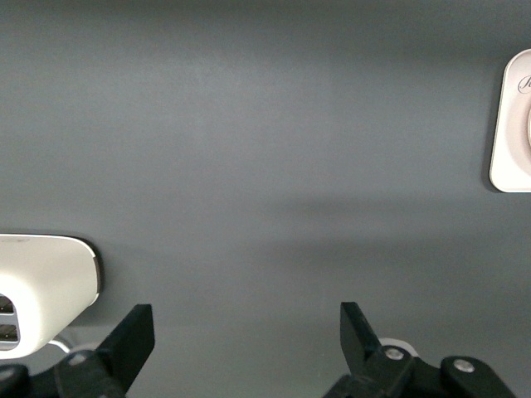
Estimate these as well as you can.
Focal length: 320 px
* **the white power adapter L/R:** Left.
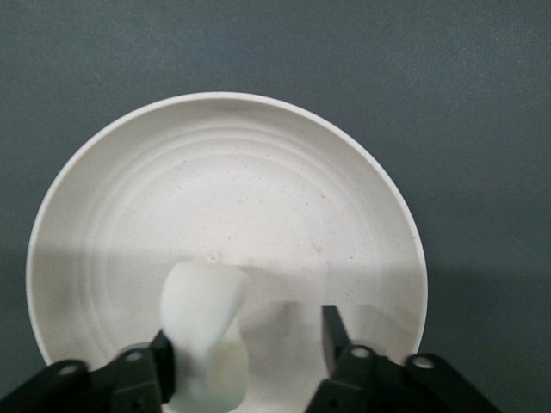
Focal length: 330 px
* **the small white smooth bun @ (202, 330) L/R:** Left.
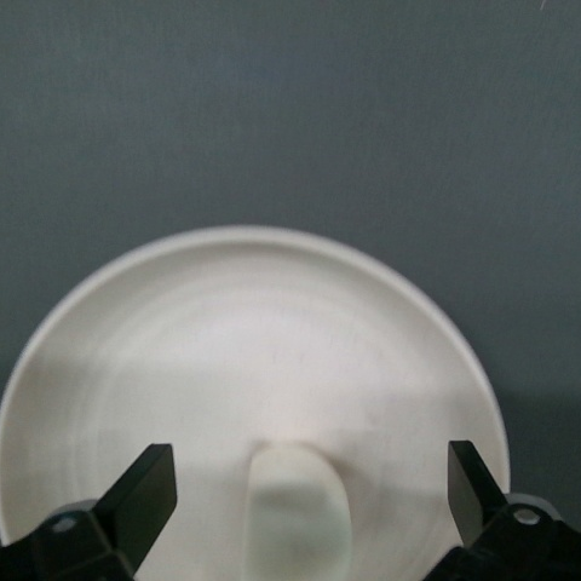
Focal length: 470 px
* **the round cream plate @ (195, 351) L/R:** Left.
